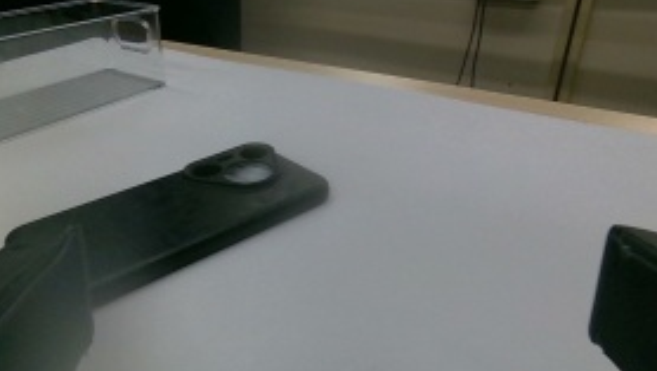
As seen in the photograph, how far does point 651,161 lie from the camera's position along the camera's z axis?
1.140 ft

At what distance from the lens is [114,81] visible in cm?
44.0

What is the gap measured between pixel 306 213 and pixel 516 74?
1.386 metres

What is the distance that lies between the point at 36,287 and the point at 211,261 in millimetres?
183

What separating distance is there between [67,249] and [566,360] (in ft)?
0.612

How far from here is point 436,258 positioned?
255mm

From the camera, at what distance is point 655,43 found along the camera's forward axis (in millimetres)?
1351

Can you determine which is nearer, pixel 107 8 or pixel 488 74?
pixel 107 8

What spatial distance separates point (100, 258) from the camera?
231 millimetres

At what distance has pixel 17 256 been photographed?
7.4 centimetres

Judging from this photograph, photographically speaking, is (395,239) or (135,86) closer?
(395,239)

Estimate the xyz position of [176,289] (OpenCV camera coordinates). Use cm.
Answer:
(-7.0, 4.8, 23.0)

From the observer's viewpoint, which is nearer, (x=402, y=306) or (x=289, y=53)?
(x=402, y=306)

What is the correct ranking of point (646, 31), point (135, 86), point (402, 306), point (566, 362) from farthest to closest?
point (646, 31)
point (135, 86)
point (402, 306)
point (566, 362)

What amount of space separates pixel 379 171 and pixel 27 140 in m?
0.265

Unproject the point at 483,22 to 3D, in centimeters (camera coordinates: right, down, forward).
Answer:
(43.3, -45.8, 149.9)

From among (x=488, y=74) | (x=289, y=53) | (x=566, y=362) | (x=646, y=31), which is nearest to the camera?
(x=566, y=362)

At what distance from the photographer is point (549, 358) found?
0.199 meters

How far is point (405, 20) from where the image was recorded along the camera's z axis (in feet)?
5.237

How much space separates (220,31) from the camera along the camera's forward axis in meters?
1.455

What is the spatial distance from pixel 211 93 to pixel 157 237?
0.249 metres

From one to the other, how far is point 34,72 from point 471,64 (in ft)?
4.525

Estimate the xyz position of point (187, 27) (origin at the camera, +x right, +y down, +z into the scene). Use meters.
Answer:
(-0.368, -0.412, 1.332)
